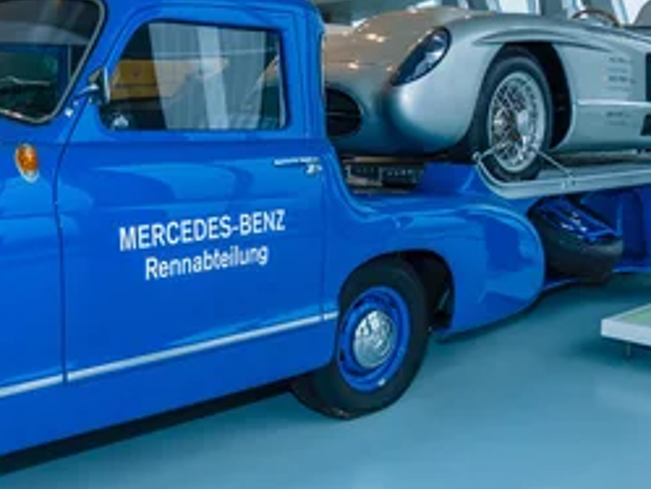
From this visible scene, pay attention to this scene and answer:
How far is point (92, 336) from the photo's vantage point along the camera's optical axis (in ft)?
8.49

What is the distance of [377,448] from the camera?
3.33m

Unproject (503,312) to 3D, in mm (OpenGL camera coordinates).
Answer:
(846, -334, -4204)

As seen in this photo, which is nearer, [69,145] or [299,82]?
[69,145]

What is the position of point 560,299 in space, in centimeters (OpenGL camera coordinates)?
(158, -38, -598)

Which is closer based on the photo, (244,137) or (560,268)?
(244,137)

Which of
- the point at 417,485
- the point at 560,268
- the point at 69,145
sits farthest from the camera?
the point at 560,268

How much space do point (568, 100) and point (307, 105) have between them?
85.0 inches

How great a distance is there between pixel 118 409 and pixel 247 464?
25.9 inches

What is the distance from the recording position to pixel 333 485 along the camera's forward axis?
9.84ft

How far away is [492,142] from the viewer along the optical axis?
14.9 feet

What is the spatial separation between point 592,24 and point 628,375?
197 centimetres

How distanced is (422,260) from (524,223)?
61 cm

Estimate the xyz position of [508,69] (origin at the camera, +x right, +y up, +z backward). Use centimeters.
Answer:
(91, 87, -454)

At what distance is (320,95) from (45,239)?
127 centimetres

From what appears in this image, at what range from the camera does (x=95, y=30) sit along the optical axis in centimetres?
270

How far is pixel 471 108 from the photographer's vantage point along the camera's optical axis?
4.25m

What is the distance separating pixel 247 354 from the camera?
3044 mm

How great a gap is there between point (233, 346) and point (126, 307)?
0.48m

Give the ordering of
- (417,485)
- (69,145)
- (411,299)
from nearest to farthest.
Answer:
(69,145), (417,485), (411,299)

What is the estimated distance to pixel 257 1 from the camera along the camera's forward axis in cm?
312

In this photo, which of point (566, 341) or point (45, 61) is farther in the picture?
point (566, 341)

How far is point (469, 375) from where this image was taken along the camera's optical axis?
428cm
